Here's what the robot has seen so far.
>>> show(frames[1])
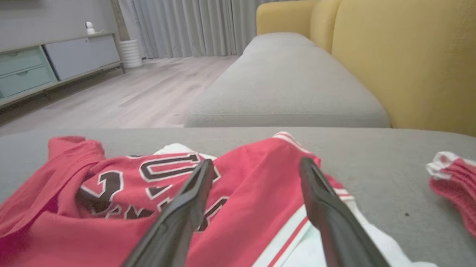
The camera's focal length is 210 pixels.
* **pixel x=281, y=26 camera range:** 250.1 cm
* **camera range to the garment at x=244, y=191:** 18.1 cm
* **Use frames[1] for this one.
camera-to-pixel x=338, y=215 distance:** 6.9 cm
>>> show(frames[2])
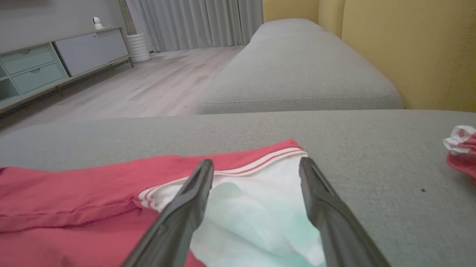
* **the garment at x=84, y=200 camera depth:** 20.4 cm
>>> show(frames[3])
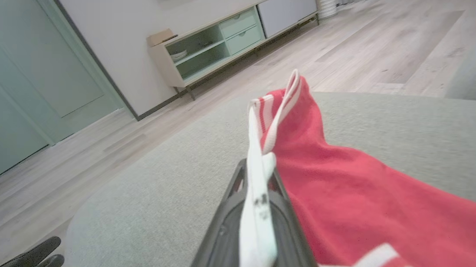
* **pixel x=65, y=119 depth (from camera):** 247.2 cm
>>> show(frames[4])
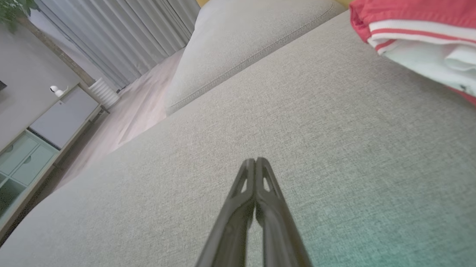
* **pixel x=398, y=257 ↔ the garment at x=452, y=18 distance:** 13.9 cm
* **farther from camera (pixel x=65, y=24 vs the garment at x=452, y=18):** pixel x=65, y=24
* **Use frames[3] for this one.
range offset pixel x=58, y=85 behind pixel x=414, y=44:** 113.3 cm
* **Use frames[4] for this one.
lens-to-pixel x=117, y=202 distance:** 26.1 cm
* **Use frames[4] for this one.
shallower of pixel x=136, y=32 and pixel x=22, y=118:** pixel x=22, y=118
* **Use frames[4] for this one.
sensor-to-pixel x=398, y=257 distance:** 9.4 cm
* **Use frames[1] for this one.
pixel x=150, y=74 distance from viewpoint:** 273.0 cm
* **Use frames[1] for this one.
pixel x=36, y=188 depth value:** 23.8 cm
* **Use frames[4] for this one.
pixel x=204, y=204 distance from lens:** 18.1 cm
